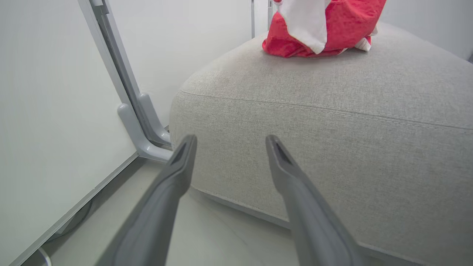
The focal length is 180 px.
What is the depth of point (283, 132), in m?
0.243
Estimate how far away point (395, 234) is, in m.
0.237
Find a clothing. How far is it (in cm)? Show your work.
Position in the image: (347, 26)
Edge pixels: (269, 29), (376, 29)
Apparent span = 376 - 269 = 107 px
Real span ≈ 16.6 cm
Distance from the camera = focal length * real span / apparent span = 180 * 16.6 / 107 = 27.9 cm
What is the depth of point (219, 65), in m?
0.362
